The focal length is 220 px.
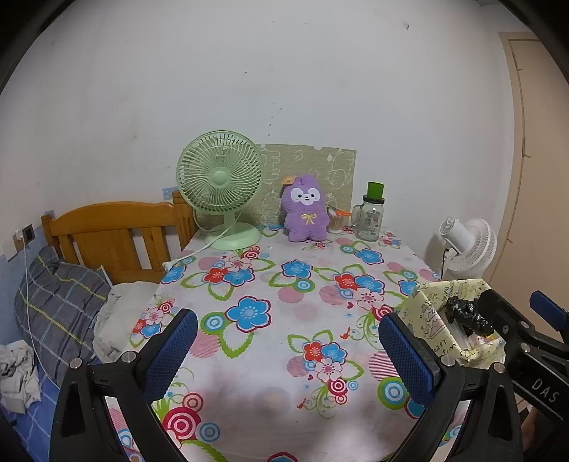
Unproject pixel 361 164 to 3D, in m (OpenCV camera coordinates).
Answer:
(0.268, -0.302, 0.716)

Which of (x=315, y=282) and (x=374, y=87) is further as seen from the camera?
(x=374, y=87)

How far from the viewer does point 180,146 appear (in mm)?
628

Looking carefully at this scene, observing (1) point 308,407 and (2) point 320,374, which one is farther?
(2) point 320,374

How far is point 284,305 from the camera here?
415 millimetres

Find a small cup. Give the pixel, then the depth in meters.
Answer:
(334, 222), 0.718 meters

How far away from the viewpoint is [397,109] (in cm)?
61.8

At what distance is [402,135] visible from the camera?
2.187ft

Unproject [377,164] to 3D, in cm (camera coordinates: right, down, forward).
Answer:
(33.3, -30.9, 71.9)

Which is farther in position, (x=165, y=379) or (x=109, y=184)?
(x=109, y=184)

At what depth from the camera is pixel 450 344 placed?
0.198 m

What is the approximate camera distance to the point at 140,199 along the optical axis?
2.257 ft

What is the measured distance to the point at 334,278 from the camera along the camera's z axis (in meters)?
0.497

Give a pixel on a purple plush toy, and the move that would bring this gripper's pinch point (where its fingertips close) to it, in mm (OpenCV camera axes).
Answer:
(307, 212), offset (61, -142, 519)

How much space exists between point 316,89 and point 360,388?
31.51 inches

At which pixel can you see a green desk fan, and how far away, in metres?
(221, 185), 0.485 metres

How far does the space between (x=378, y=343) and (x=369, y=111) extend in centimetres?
72.5

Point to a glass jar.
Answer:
(372, 220)

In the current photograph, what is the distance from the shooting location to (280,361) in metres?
0.299

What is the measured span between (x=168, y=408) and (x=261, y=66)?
0.879 m

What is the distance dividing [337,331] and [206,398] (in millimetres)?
239

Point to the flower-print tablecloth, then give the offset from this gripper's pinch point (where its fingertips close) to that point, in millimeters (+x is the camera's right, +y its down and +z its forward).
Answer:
(285, 320), offset (-3, 94, 247)

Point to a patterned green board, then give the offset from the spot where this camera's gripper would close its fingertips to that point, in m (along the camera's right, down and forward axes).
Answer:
[320,171], offset (0.117, -0.302, 0.589)
